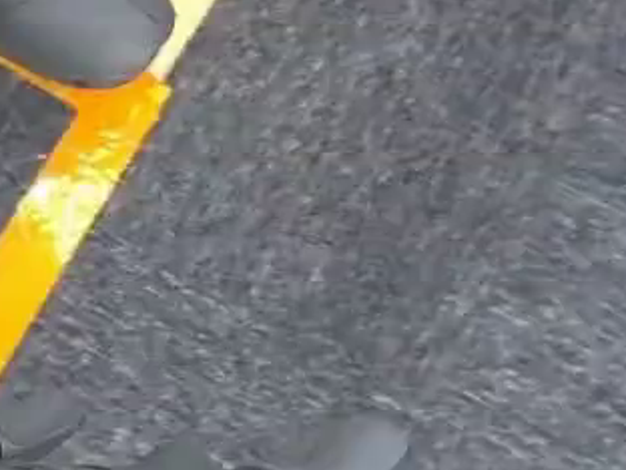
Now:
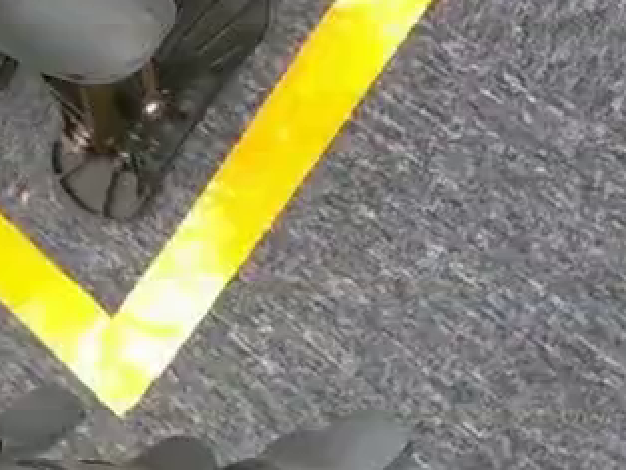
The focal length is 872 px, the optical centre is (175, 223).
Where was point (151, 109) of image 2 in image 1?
out of view
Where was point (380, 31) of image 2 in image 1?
[55, 240]
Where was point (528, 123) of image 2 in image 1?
[187, 312]
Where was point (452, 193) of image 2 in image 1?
[130, 380]
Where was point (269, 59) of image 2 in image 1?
out of view
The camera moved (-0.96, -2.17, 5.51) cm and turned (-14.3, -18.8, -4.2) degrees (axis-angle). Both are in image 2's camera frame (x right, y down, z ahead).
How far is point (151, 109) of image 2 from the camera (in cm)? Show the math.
Same point in image 1: out of view, so can't triangulate
Depth by eye: about 69.4 cm
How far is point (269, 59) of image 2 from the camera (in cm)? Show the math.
Same point in image 1: out of view, so can't triangulate
Depth by eye: about 68.8 cm
